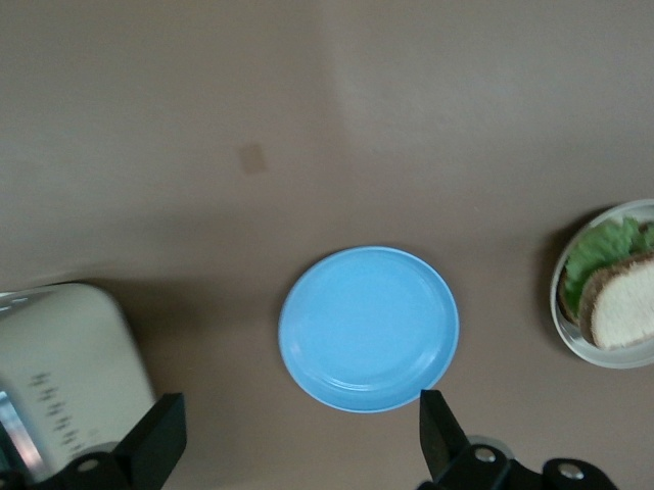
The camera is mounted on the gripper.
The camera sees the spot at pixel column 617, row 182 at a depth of 441 mm.
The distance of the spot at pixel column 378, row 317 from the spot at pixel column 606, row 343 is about 244 mm.
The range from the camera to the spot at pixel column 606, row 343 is 421 mm.
